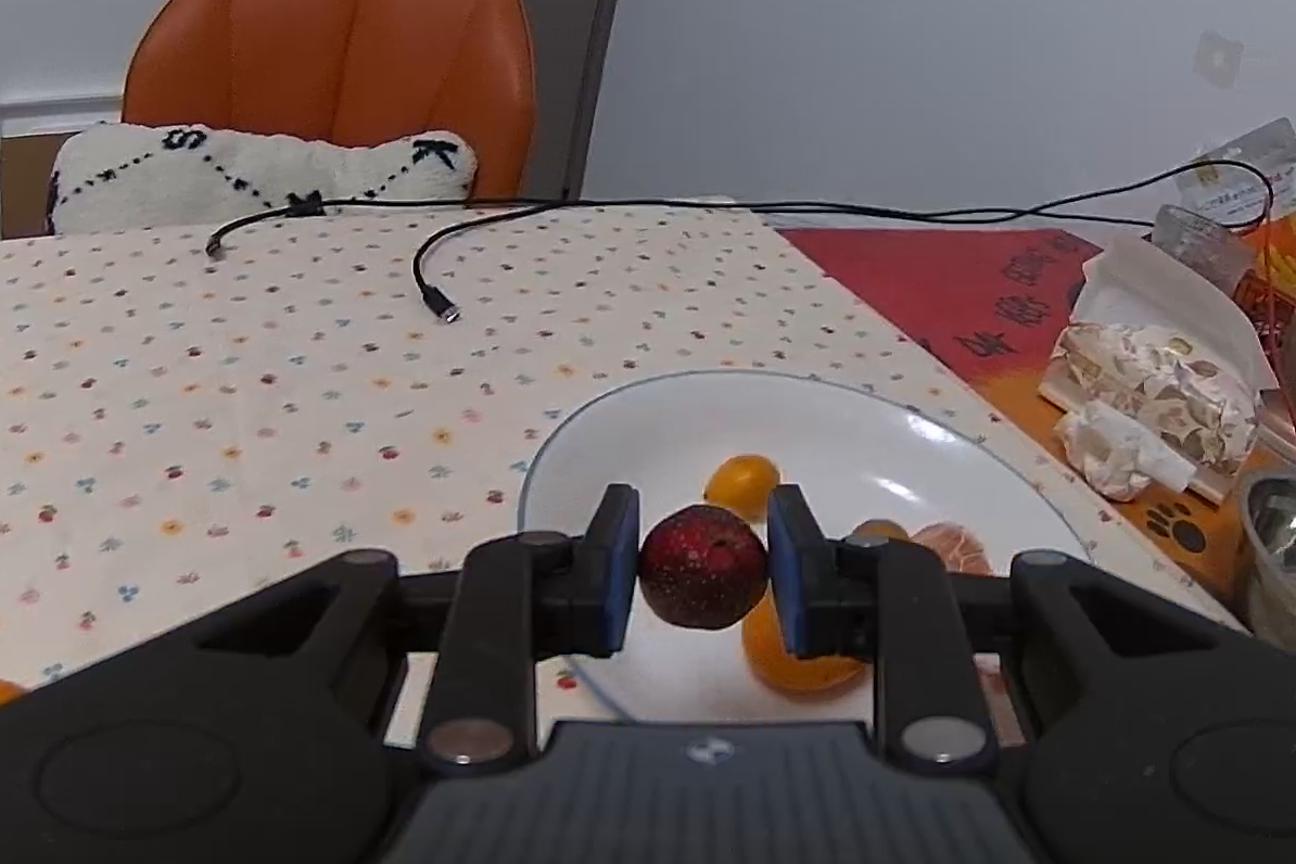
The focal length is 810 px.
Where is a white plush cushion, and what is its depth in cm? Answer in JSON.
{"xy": [115, 177], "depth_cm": 62.6}
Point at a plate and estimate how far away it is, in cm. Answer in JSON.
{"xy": [863, 457], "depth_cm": 33.0}
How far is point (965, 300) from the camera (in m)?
0.59
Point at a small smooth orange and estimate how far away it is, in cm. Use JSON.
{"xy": [742, 481], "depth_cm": 29.6}
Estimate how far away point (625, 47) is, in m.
1.71
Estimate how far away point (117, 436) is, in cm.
25.5
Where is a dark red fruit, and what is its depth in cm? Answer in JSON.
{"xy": [700, 564], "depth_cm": 13.5}
